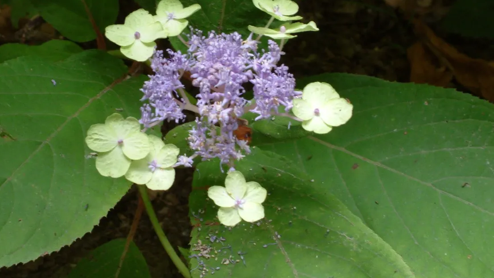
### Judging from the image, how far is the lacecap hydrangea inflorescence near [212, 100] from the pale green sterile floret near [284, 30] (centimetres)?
4.1 cm

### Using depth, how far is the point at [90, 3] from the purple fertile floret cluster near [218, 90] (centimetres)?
12.2 cm

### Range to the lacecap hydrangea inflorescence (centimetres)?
27.9 cm

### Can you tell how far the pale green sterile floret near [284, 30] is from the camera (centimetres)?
28.5 cm

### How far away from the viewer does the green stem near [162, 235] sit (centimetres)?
36.4 cm

